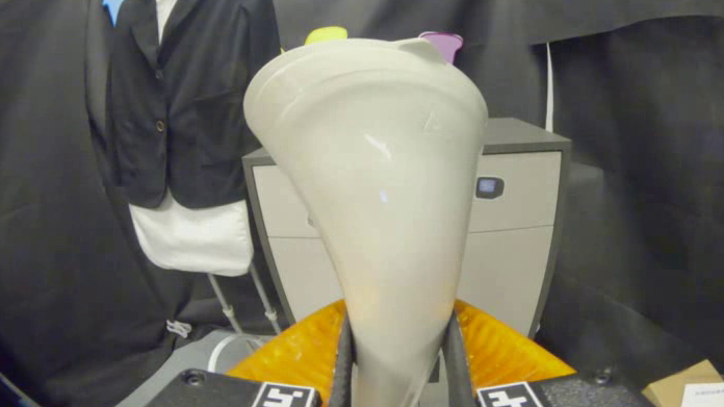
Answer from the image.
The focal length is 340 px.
depth reading for the grey cabinet at pixel <516, 203>:
0.508 meters
the point at <429, 337> distance from viewpoint:
0.117 meters
the point at <634, 196> vs the point at <534, 153> farther:
The point at <634, 196>
closer to viewer the point at <230, 62> vs the point at <202, 333>:
The point at <230, 62>
depth at the point at <273, 247>:
0.584 meters
the point at <534, 153> to the point at <644, 170> straight line:
0.404 meters
